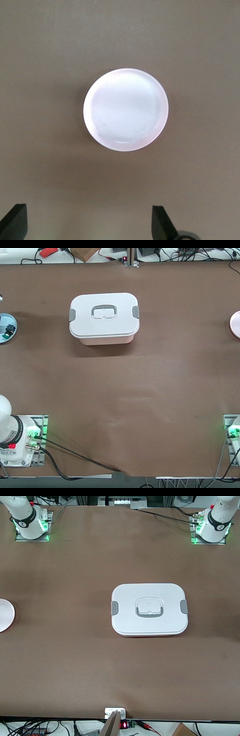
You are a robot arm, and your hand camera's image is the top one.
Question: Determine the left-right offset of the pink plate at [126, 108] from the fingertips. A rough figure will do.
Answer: It comes to 6 cm right.

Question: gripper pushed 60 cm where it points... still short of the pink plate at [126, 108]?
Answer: no

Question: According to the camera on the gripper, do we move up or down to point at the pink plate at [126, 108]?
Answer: Move up in the image.

